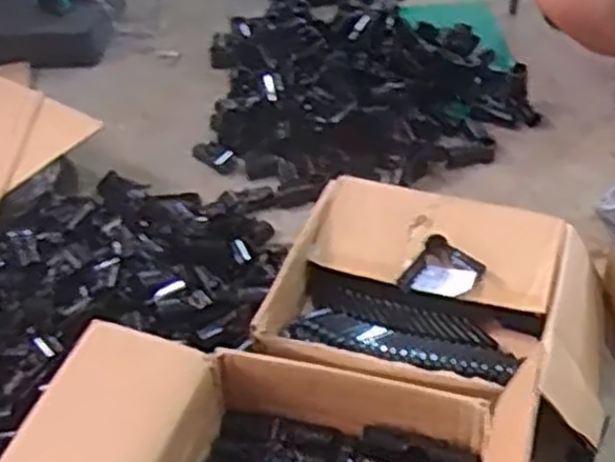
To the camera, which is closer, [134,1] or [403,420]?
[403,420]

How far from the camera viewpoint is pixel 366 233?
43.68 inches

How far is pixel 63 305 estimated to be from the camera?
3.520 ft

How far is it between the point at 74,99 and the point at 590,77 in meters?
0.93

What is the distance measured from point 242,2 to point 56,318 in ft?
2.90

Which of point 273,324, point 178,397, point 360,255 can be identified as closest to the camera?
point 178,397

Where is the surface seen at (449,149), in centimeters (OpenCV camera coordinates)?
(22.9, -12.8, 132.6)

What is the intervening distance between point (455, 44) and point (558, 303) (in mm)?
655

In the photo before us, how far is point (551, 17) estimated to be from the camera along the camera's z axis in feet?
3.85

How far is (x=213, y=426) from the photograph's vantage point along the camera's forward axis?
3.129ft

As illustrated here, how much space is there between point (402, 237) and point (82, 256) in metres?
0.42

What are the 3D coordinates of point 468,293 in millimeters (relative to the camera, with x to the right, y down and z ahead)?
(201, 77, 1019)

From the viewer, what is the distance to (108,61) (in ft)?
5.35

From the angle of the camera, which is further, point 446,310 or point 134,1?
point 134,1

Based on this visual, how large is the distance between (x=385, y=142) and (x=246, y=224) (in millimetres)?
260

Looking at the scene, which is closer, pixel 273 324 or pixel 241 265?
pixel 273 324

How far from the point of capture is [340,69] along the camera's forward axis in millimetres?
1349

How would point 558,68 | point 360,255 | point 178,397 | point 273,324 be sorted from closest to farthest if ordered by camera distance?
1. point 178,397
2. point 273,324
3. point 360,255
4. point 558,68

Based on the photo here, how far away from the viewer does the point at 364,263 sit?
1102mm

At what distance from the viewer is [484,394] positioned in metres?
0.86

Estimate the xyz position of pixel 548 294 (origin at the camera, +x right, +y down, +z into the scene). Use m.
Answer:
(0.291, 0.076, 0.979)

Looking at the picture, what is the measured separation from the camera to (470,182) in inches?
52.37

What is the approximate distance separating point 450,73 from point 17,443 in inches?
35.43
